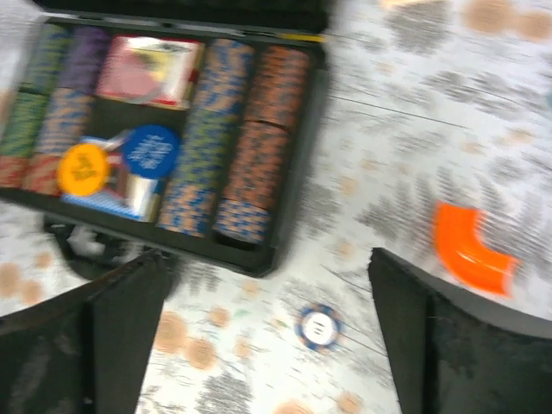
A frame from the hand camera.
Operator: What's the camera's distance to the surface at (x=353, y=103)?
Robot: Looks like 361 millimetres.
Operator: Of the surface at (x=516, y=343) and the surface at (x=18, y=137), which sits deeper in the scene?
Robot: The surface at (x=18, y=137) sits farther back.
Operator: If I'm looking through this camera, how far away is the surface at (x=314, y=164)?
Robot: Its depth is about 360 millimetres.
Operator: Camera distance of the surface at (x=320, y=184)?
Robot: About 355 millimetres.
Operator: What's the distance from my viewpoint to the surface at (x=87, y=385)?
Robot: I'd say 85 millimetres.
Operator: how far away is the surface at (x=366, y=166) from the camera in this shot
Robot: 348 millimetres or so.
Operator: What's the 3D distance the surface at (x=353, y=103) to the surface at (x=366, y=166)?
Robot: Looks like 65 millimetres.
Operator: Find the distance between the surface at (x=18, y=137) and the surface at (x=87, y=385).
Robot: They're about 375 millimetres apart.
